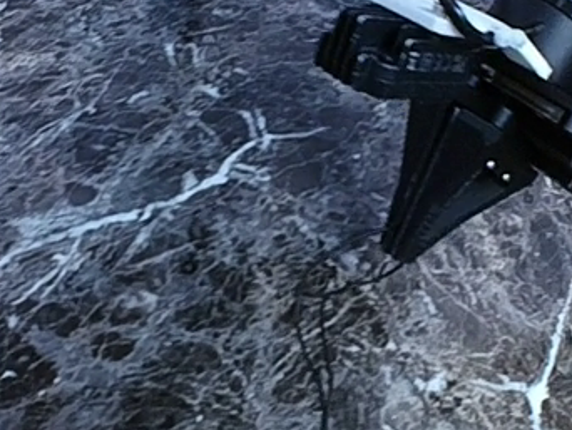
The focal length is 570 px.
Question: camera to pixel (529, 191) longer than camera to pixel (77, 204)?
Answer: yes

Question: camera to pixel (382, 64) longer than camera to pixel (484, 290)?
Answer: no

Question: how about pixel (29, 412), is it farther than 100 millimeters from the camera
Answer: yes

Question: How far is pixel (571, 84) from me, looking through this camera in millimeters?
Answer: 222

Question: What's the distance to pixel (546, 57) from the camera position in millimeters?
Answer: 217

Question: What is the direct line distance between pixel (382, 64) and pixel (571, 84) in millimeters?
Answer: 108

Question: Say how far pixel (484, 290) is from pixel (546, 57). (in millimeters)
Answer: 152

